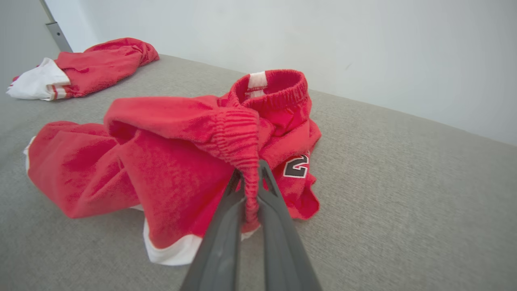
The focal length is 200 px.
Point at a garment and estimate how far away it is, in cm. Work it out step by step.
Pixel: (85, 154)
Endpoints: (52, 200), (311, 151)
Span in the image = √((311 - 52)² + (200 - 151)²) = 264 px
Physical span ≈ 21.1 cm
Distance from the camera = focal length × physical span / span in the image = 200 × 21.1 / 264 = 16.0 cm
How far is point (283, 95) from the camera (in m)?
0.172
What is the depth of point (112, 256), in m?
0.140
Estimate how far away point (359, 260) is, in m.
0.136
